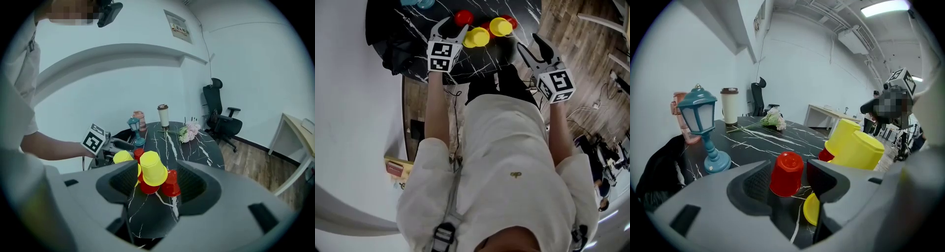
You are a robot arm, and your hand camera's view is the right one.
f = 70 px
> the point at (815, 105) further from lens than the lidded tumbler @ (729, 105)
Yes.
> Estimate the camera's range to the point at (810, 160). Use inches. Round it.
4 in.
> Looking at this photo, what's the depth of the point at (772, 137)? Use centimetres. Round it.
31 cm.
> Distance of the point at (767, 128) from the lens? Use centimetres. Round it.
38 cm.
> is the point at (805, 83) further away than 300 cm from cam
No.
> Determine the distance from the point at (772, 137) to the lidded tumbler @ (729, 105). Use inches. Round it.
10 in.
